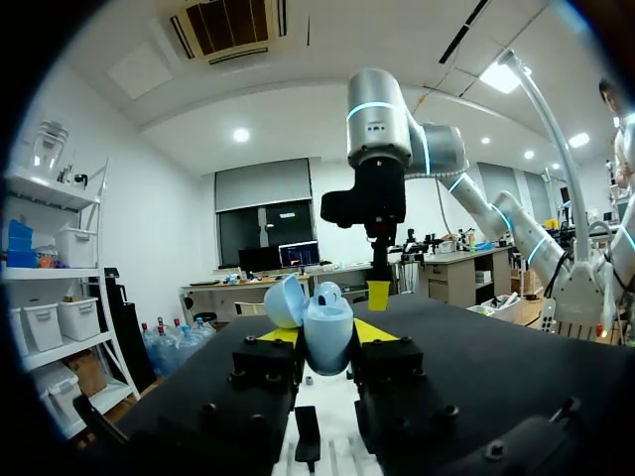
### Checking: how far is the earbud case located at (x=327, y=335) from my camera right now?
0.09 metres.

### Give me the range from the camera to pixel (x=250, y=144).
2.46 metres.

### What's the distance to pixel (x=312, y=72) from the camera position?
1.50 metres.

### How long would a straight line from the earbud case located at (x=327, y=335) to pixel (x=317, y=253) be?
2.68 metres.

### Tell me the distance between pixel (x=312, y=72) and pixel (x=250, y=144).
1.34 metres.

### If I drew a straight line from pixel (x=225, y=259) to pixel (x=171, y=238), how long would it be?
1.06 metres.

